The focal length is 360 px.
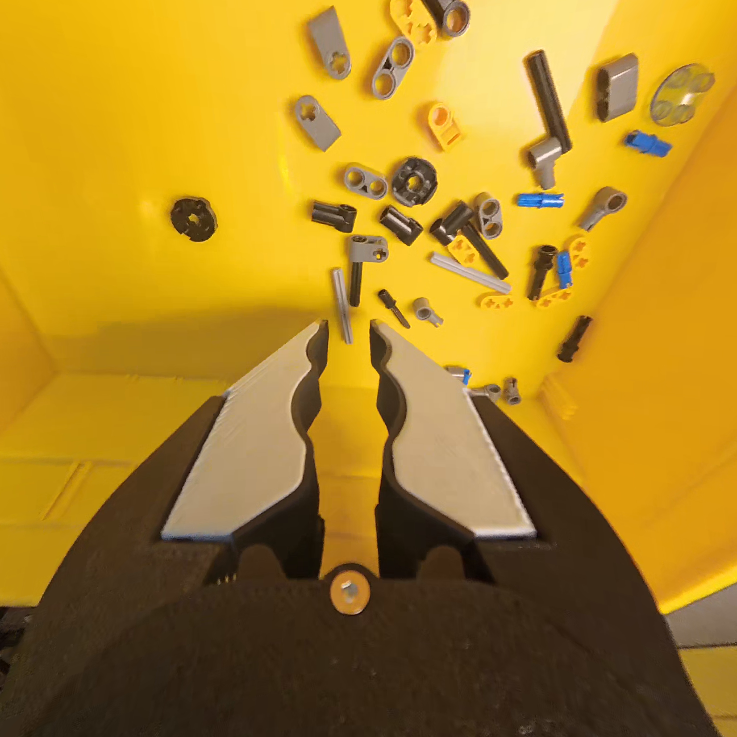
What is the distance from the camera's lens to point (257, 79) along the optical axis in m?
0.10

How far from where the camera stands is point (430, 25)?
0.10 metres

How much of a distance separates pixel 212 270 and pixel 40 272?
7.2cm

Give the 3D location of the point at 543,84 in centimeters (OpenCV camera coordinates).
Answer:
(5.2, -8.5, 10.7)

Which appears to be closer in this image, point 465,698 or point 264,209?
point 465,698

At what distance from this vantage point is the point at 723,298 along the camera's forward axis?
0.12 meters

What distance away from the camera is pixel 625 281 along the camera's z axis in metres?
0.15

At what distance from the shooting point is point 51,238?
134mm

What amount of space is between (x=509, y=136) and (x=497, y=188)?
0.053 ft

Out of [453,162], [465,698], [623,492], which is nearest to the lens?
[465,698]

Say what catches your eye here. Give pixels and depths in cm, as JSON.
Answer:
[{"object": "parts bin", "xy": [64, 116], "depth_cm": 10.9}, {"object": "light grey axle", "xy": [342, 304], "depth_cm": 15.4}]

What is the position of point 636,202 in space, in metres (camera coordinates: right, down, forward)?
(0.099, -0.062, 0.136)

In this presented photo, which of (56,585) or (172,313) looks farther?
(172,313)

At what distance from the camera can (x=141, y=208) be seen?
12.8 centimetres

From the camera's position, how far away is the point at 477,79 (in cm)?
10.8

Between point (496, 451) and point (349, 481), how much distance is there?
96 millimetres

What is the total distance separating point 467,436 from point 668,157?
0.414ft

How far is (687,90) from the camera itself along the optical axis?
11.0 centimetres
